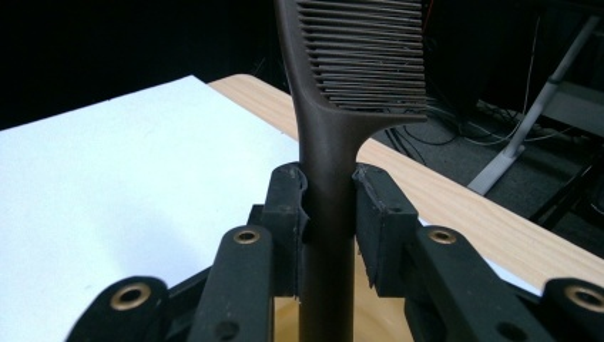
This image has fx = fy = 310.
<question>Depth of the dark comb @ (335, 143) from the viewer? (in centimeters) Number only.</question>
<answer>8</answer>
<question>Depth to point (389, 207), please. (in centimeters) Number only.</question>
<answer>7</answer>
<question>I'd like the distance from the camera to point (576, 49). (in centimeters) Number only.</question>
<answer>107</answer>
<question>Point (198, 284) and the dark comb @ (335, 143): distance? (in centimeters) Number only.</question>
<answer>5</answer>
